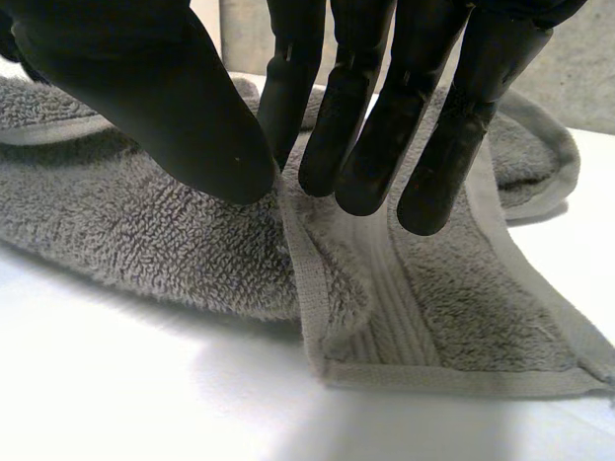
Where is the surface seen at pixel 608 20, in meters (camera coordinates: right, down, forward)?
(0.376, -0.263, 0.481)

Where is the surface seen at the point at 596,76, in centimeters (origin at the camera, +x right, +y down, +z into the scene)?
(38.0, -20.3, 50.7)

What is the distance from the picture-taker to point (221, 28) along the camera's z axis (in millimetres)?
855

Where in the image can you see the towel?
[141,239]

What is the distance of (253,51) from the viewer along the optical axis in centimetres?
83.8

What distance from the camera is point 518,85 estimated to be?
56.3 centimetres

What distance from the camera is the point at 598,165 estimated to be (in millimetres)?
420

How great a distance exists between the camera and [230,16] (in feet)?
2.762

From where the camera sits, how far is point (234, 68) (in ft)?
2.918

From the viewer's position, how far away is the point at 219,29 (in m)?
0.848

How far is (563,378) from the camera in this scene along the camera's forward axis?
0.571ft

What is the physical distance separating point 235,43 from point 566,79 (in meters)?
0.649
